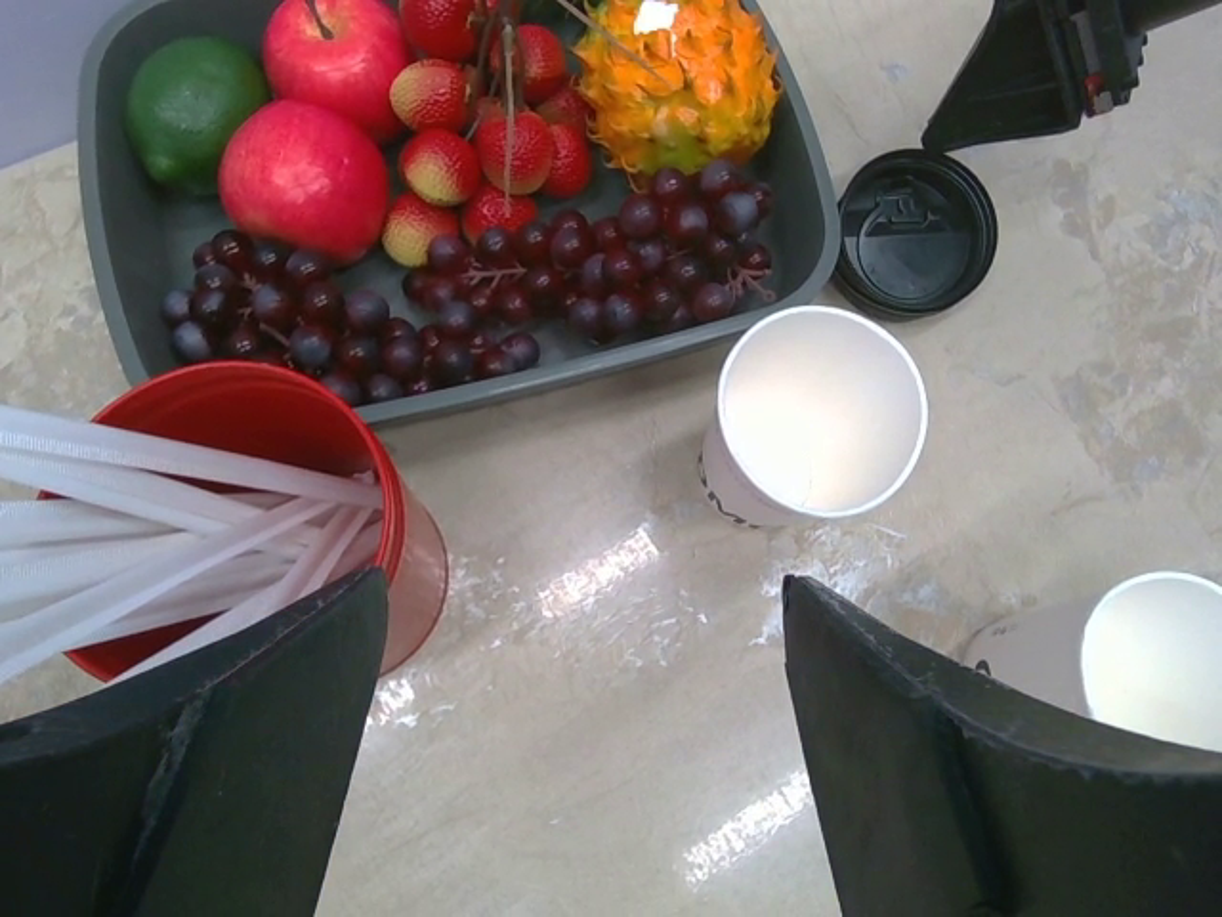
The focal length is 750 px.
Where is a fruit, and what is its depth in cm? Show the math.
Position in the image: (306, 184)
Opposite edges: (288, 241), (327, 111)
Size in the image = sqrt((327 - 288)^2 + (241 - 111)^2) = 136 px
Real size: about 6.5 cm
Distance = focal length * real size / size in the image = 750 * 6.5 / 136 = 35.8 cm
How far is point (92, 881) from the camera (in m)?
0.064
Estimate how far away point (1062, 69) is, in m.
0.333
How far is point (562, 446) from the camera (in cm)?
39.9
